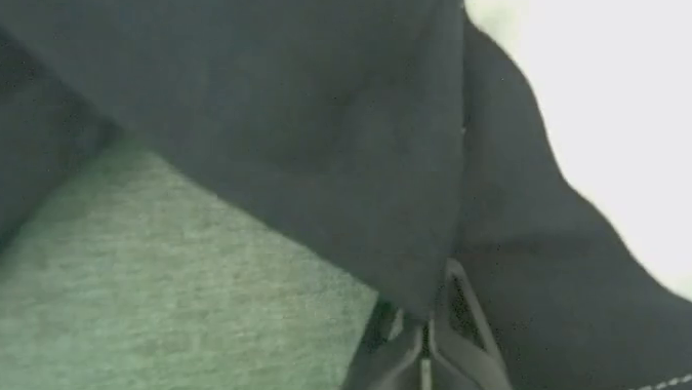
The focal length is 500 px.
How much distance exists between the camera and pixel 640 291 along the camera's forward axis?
0.111 metres

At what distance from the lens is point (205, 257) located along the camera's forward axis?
115mm

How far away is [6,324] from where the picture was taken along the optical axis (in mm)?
109

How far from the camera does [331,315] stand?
11.4cm

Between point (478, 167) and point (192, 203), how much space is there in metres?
0.063

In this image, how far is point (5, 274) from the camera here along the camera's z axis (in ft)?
0.364

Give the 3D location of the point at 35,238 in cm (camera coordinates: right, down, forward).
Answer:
(-6.1, 0.9, 11.3)

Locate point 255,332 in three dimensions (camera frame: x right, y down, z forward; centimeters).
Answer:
(-1.9, 2.9, 11.2)

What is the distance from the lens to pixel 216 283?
0.114 m

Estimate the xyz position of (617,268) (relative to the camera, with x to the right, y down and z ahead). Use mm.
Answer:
(65, 18, 113)

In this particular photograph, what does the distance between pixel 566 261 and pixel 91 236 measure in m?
0.103

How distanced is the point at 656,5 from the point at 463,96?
0.070m

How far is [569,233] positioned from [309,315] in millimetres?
62

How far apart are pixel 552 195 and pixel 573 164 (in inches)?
0.43

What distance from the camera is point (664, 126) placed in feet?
0.404

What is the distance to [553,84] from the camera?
122mm

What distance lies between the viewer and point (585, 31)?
0.126 m

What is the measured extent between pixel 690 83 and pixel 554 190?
0.057m
